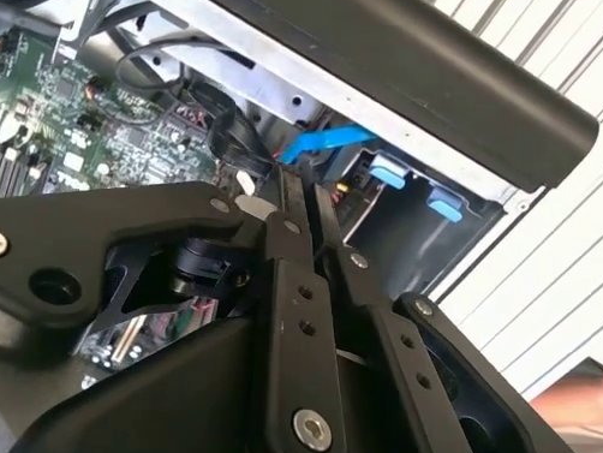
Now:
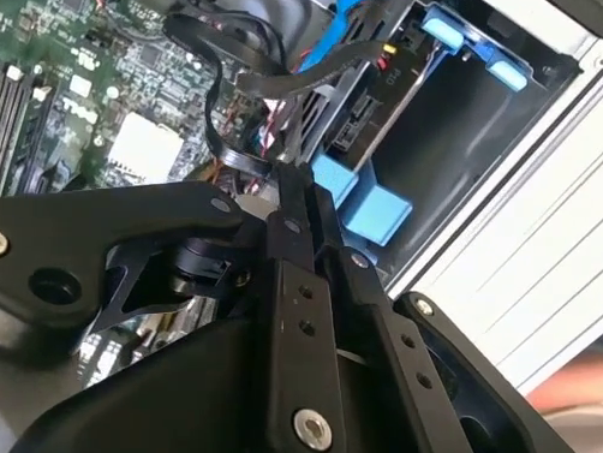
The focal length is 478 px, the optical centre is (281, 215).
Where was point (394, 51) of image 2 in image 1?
[346, 189]
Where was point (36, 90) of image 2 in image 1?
[32, 169]
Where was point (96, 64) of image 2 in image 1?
[88, 143]
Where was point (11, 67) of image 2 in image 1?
[9, 149]
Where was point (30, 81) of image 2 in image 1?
[26, 159]
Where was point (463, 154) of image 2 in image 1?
[415, 256]
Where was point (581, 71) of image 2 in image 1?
[506, 213]
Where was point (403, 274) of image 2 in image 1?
hidden
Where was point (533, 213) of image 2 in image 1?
[499, 269]
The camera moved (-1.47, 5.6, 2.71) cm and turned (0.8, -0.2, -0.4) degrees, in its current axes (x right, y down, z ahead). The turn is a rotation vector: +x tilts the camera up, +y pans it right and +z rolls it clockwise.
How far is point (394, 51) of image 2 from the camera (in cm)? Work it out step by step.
Same point in image 1: (346, 189)
Lens distortion: small
Without the rotation = (346, 189) rotated by (-0.8, 0.2, 0.4) degrees = (348, 196)
Parallax in y = 196 - 51 = 145 px
Pixels from centre = 196 - 215 = -19 px
Depth = (focal length * move down - pixels from centre * move ahead) / parallax = (478 * 5.6 - (-19) * 2.71) / 145 = (2676.8 - (-51.49)) / 145 = 2728.29 / 145 = 18.8 cm
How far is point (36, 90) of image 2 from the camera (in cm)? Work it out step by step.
Same point in image 1: (32, 169)
Lens distortion: small
Without the rotation = (32, 169) rotated by (-0.8, 0.2, 0.4) degrees = (35, 174)
Parallax in y = 174 - 90 = 84 px
Pixels from centre = 174 - 215 = -41 px
Depth = (focal length * move down - pixels from centre * move ahead) / parallax = (478 * 5.6 - (-41) * 2.71) / 84 = (2676.8 - (-111.11)) / 84 = 2787.91 / 84 = 33.2 cm
